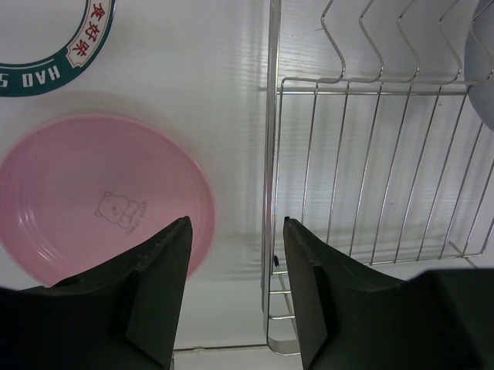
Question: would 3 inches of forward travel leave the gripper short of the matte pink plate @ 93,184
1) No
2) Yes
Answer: 2

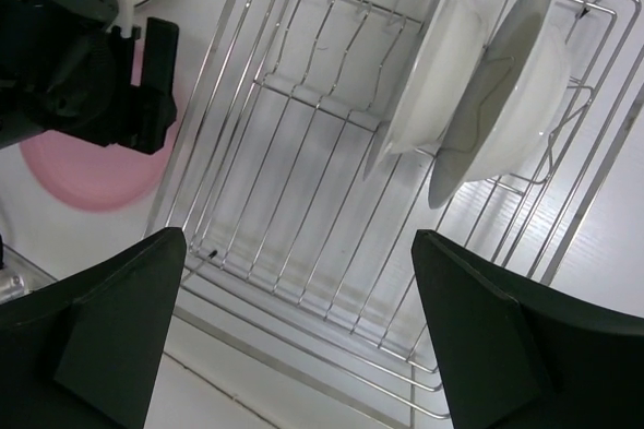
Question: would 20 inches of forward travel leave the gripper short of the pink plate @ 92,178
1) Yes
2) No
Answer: 2

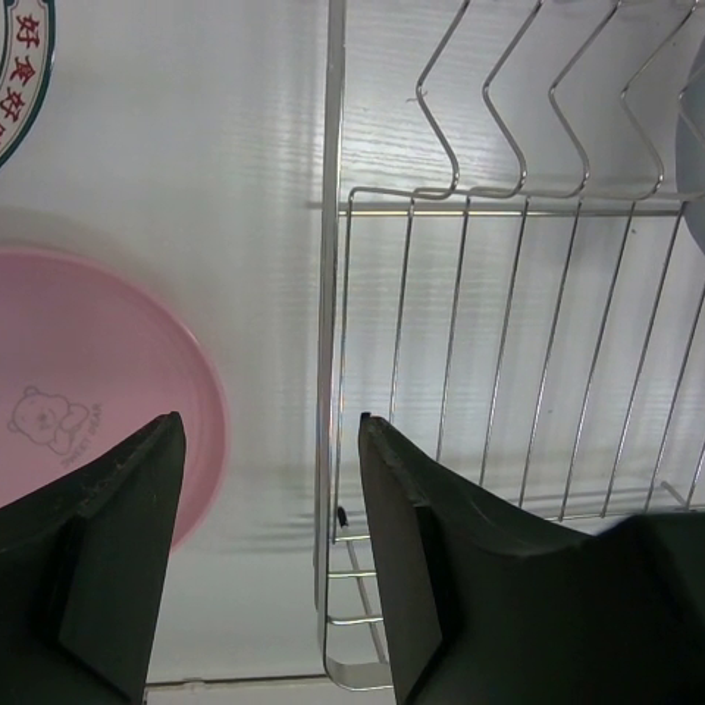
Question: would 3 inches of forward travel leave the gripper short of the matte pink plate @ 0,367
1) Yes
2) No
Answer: 1

